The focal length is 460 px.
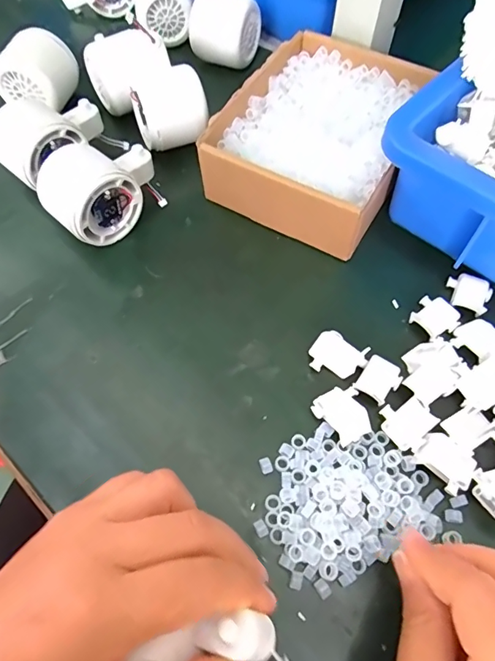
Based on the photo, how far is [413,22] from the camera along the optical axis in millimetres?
523

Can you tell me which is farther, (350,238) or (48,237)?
(48,237)

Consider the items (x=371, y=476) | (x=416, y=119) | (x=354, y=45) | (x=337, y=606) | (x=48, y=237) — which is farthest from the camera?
(x=354, y=45)

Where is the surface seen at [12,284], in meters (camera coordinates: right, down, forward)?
(-0.168, -0.033, 0.327)

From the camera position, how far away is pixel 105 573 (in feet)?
0.560

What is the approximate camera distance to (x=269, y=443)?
27.4 centimetres

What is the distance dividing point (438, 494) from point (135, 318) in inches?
8.68

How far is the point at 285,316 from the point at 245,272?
4.7 centimetres

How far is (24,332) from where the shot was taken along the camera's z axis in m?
0.312

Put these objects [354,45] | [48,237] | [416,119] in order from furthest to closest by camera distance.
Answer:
[354,45]
[48,237]
[416,119]

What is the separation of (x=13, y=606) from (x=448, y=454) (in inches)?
8.97

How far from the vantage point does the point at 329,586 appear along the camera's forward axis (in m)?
0.236

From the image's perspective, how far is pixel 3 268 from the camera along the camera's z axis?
333 mm

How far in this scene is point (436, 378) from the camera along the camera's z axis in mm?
287

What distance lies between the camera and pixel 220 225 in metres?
0.361

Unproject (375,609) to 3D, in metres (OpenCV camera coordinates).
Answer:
(0.065, 0.142, 0.233)

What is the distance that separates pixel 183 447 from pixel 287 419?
0.065 meters

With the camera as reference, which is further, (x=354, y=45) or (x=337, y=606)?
(x=354, y=45)

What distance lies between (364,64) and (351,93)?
0.089ft

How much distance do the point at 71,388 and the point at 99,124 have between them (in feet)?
0.731

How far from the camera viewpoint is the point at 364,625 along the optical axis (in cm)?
23.1

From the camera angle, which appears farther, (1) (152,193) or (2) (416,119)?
(1) (152,193)

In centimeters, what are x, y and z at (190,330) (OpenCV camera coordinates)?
(-3.9, 0.0, 31.3)
